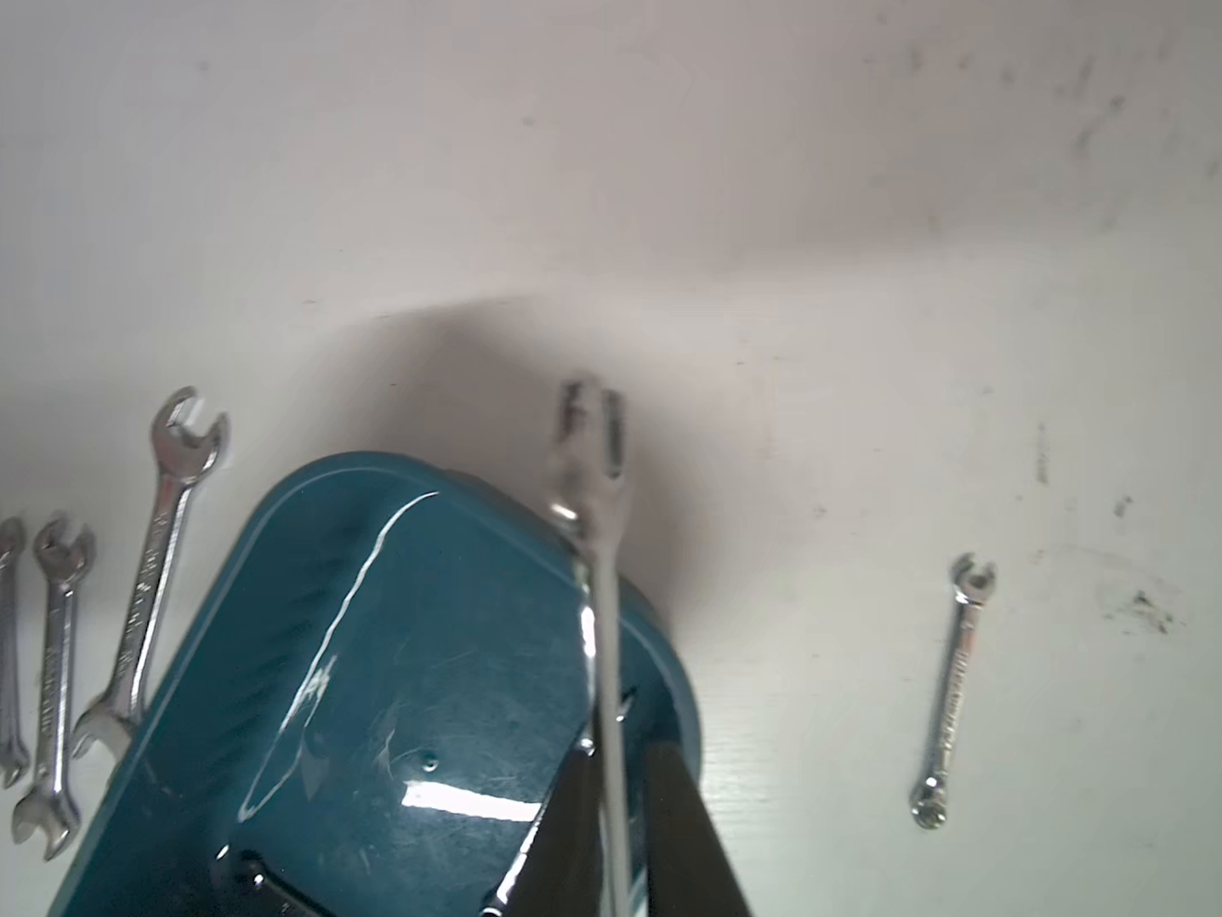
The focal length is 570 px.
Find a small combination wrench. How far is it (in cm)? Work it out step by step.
Location: (974, 579)
Edges: (927, 829), (977, 567)
Size in the image = sqrt((977 - 927)^2 + (829 - 567)^2) = 267 px
Actual size ≈ 10.0 cm
Depth = focal length * actual size / size in the image = 570 * 10.0 / 267 = 21.3 cm
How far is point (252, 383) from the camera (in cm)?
25.4
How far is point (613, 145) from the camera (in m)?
0.23
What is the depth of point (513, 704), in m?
0.24
